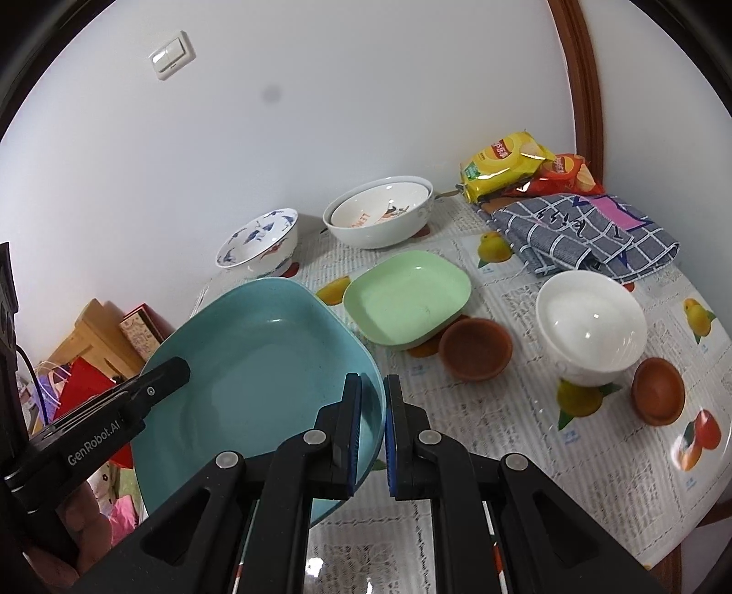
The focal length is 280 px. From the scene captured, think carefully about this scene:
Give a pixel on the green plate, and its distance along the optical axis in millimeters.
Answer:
(406, 297), 366 millimeters

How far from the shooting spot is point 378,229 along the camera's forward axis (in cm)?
39.7

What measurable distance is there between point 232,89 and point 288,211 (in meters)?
0.290

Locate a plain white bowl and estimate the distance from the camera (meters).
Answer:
(590, 324), 0.235 meters

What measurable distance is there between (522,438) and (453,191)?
503 mm

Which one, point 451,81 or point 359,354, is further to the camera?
point 451,81

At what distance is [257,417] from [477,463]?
114mm

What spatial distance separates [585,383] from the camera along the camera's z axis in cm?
18.5

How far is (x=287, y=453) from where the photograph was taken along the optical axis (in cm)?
6.6

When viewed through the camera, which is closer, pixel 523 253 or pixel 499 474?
pixel 499 474

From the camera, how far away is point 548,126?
44.4 cm

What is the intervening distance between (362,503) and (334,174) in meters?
0.546

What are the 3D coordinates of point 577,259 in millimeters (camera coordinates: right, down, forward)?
(220, -55, 240)

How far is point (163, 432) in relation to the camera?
0.415 ft

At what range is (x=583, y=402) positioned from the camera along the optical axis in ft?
0.662

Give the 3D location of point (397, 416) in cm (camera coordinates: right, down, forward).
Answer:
(0.8, 3.4, 8.7)

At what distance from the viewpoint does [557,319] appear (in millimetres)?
243

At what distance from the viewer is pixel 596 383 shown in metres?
0.179

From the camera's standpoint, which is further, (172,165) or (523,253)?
(172,165)
